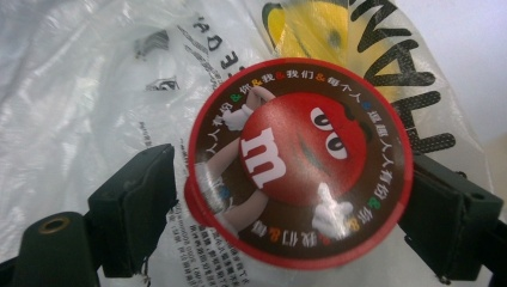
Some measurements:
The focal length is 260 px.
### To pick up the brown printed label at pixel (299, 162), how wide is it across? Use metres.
0.06 m.

